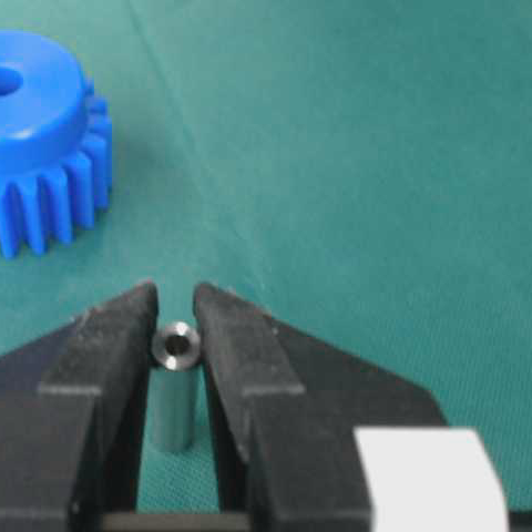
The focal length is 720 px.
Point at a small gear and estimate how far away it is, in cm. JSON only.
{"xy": [3, 139], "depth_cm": 19.9}
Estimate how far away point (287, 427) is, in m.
0.08
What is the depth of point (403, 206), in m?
0.25
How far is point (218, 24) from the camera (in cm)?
30.6
